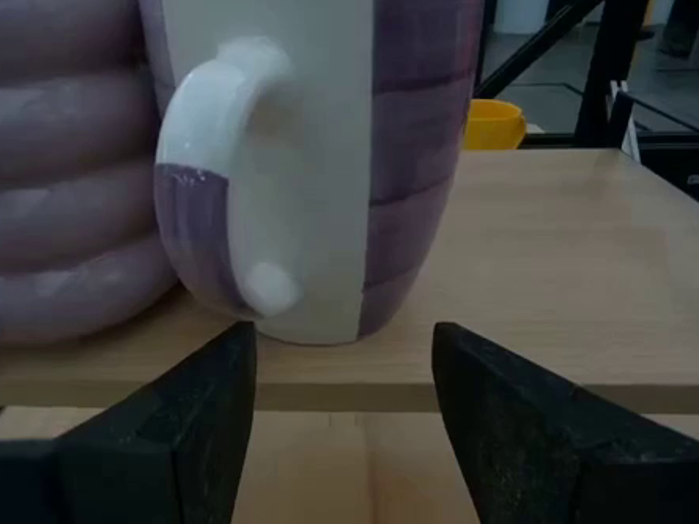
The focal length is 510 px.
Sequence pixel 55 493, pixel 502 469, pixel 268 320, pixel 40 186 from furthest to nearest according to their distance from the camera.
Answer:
pixel 268 320 > pixel 40 186 > pixel 502 469 > pixel 55 493

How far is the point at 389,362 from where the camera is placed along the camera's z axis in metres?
0.15

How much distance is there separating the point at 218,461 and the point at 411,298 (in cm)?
11.6

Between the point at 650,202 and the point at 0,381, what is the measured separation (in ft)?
0.91

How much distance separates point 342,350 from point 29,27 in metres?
0.12

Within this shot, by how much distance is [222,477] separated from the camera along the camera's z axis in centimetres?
7.7

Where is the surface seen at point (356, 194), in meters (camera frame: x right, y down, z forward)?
(0.001, -0.016, 0.120)

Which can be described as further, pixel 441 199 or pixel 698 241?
pixel 698 241

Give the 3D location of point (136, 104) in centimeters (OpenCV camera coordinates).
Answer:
(-5.8, -4.2, 13.3)

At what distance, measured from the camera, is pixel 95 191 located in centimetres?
13.3

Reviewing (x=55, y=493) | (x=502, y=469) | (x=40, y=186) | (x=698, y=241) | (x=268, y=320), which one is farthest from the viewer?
(x=698, y=241)

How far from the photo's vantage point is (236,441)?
8.5cm

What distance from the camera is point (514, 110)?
0.59 meters

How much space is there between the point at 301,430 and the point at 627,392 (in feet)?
0.67

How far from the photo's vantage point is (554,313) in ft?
0.57

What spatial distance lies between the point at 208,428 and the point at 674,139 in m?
0.81

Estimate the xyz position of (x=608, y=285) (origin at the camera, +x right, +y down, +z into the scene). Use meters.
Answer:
(0.093, 0.009, 0.191)

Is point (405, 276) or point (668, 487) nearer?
point (668, 487)

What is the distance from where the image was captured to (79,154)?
0.13m

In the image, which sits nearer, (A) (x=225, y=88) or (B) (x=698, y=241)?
(A) (x=225, y=88)

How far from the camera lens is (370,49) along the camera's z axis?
103mm

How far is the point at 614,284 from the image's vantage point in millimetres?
192

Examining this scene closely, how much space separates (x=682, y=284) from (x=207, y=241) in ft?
0.58
